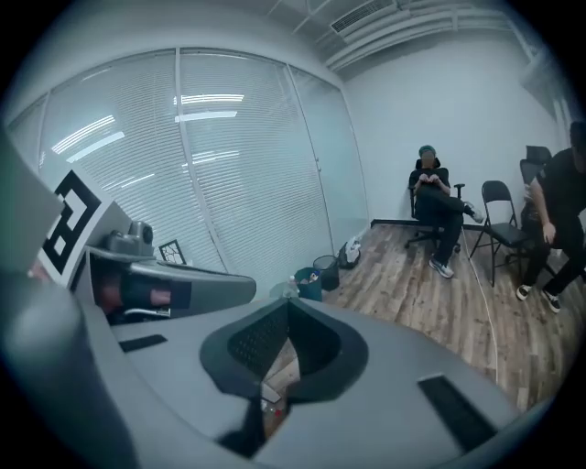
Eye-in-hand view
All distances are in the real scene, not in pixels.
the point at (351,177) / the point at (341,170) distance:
0.8 feet
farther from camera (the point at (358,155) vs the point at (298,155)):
The point at (358,155)
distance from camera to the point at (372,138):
5.6 feet
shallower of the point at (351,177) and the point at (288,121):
The point at (288,121)
